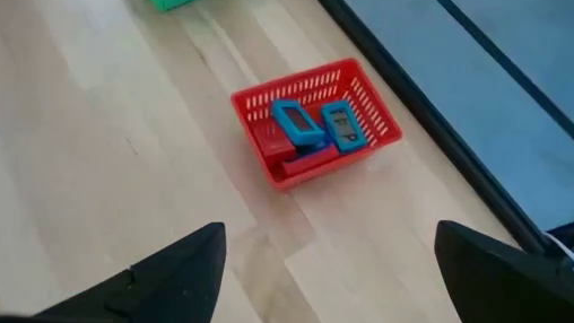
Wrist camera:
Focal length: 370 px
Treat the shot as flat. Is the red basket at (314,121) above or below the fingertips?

above

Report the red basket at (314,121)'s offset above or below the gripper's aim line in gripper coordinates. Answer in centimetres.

down: 3.8 cm

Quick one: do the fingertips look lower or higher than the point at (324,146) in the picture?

lower

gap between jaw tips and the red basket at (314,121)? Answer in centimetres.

33.9 cm

